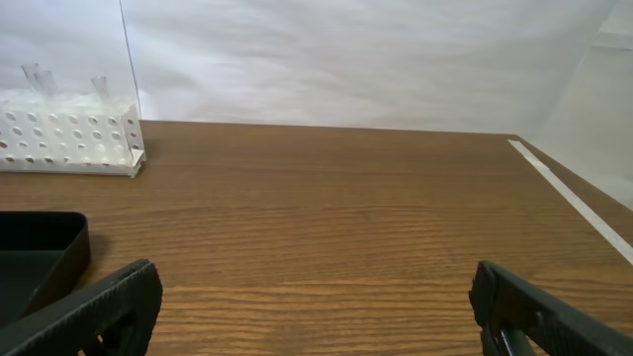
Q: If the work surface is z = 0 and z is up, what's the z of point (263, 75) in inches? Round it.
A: 4 inches
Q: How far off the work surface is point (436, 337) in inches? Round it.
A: 0 inches
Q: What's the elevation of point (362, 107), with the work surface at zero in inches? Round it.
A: 2 inches
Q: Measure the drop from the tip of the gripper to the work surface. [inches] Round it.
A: 7 inches
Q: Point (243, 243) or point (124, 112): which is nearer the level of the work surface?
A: Point (243, 243)
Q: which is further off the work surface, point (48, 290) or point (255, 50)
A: Point (255, 50)
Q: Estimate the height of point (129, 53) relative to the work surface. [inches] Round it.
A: 5 inches
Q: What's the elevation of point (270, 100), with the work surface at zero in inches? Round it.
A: 2 inches
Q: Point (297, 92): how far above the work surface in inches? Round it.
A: 3 inches
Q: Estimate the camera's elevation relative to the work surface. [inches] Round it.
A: 10 inches
